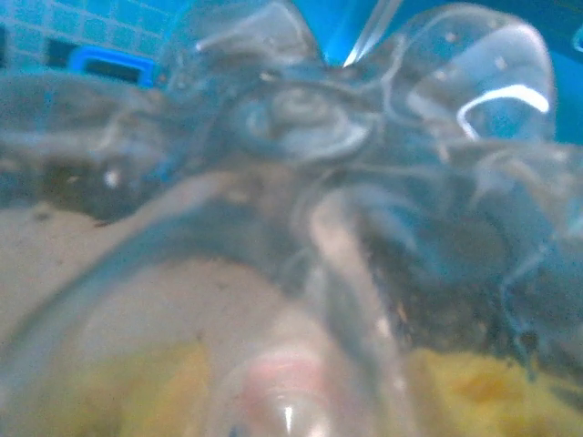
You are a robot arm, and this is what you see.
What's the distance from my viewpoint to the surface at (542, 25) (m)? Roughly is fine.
0.57 m
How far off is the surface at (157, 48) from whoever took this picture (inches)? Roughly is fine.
22 in
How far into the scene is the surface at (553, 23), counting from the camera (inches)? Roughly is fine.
22 in
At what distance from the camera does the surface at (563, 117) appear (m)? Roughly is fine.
0.57 m
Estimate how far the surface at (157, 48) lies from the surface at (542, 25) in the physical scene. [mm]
623 mm
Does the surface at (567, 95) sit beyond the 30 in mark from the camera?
no
